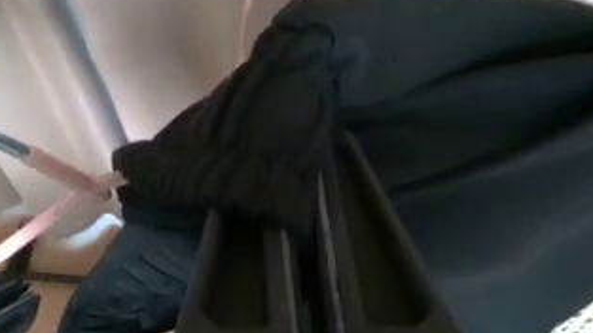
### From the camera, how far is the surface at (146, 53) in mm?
Approximately 848 millimetres

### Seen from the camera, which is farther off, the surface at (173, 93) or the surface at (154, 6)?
The surface at (173, 93)

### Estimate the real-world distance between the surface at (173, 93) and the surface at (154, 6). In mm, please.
Approximately 184 millimetres

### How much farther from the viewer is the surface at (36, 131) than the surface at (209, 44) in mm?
Approximately 217 millimetres

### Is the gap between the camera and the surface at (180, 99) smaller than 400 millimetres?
No

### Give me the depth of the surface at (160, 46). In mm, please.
Approximately 852 millimetres

